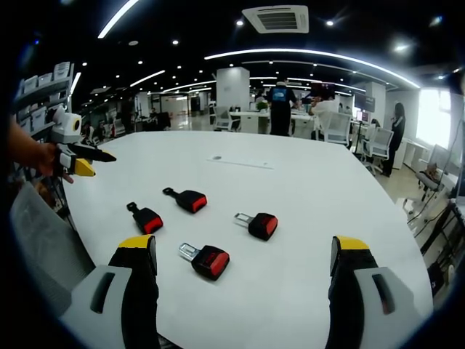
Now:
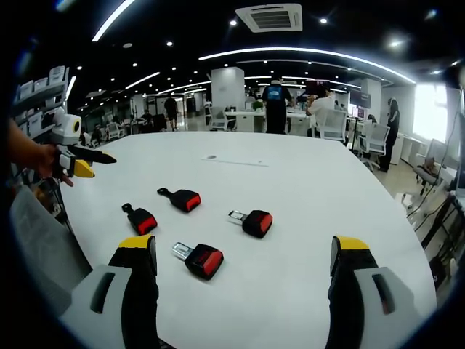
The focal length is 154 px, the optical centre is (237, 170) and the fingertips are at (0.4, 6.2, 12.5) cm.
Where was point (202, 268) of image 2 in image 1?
[209, 269]
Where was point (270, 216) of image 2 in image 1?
[276, 219]
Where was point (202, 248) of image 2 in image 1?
[209, 249]
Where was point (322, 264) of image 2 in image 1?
[324, 266]
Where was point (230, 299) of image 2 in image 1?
[235, 300]
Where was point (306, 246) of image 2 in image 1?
[309, 249]
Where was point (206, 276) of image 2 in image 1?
[213, 277]
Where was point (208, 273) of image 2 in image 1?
[215, 274]
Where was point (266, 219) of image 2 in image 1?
[271, 222]
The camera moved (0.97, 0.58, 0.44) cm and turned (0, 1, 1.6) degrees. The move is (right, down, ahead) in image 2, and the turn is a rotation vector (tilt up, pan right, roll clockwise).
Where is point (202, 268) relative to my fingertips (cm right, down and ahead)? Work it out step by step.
In image 1: (209, 269)
Lens distortion: too large to triangulate
Estimated depth ~ 18.7 cm
Right of the camera ~ -5.1 cm
Down from the camera ~ 14.2 cm
From the fingertips = (right, down, depth) - fingertips = (-5.1, 14.2, 18.7) - (0.4, 6.2, 12.5) = (-5.5, 8.0, 6.2) cm
Between the fingers? no
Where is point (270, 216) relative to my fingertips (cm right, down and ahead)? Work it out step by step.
In image 1: (276, 219)
Lens distortion: small
With the camera's turn undone = (276, 219) rotated by (0, -1, -1.6) degrees = (274, 218)
Disparity in x = 274 - 270 = 4 px, too small to triangulate
Estimated depth ~ 29.5 cm
Right of the camera ~ 6.7 cm
Down from the camera ~ 9.2 cm
From the fingertips = (right, down, depth) - fingertips = (6.7, 9.2, 29.5) - (0.4, 6.2, 12.5) = (6.3, 3.0, 17.0) cm
Between the fingers? no
